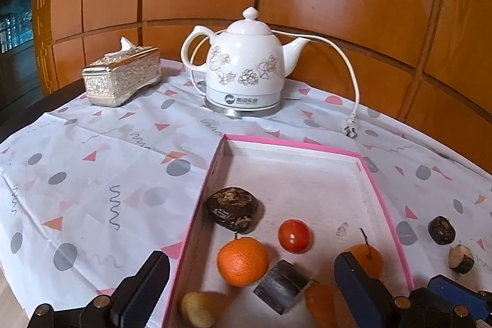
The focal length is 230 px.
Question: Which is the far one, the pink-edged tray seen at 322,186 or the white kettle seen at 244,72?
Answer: white kettle

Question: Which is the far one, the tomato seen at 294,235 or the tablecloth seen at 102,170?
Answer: tablecloth

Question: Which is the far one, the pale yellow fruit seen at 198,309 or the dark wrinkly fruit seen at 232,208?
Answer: dark wrinkly fruit

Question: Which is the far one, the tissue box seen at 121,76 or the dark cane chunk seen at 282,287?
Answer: tissue box

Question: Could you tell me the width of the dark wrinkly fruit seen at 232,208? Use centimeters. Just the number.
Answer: 4.5

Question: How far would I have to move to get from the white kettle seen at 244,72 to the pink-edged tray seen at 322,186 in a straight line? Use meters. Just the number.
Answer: 0.223

